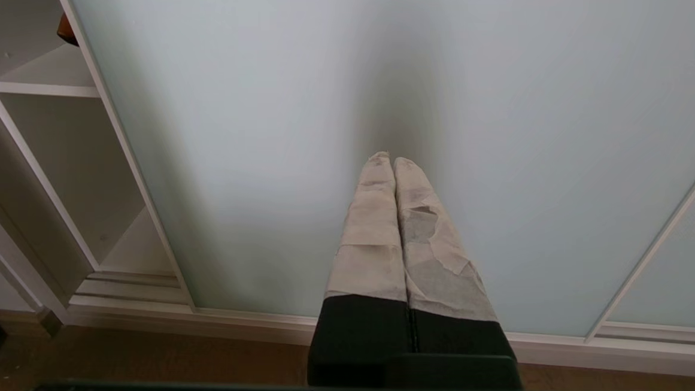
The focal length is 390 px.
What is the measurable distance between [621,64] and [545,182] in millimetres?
177

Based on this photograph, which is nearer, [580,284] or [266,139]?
[266,139]

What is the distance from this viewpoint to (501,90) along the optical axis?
46.1 centimetres

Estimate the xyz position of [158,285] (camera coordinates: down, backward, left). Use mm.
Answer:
(198, -850, 413)

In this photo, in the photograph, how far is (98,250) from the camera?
0.878 meters

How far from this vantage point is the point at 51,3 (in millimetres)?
699

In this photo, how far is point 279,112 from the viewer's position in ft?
1.650

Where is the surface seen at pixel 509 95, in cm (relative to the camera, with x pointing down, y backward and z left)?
(-12.3, -46.5, -20.0)

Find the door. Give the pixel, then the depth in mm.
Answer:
(389, 62), 451 mm

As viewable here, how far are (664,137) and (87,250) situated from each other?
3.495ft

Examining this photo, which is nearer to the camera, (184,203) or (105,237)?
(184,203)

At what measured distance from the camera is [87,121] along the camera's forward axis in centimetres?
80.9

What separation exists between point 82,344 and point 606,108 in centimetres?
105.3

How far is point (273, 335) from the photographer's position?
2.657 ft

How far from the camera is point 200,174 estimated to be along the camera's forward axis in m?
0.578

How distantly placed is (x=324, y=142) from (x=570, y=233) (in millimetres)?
416

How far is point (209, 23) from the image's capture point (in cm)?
43.9

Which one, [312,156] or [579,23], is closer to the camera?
[579,23]
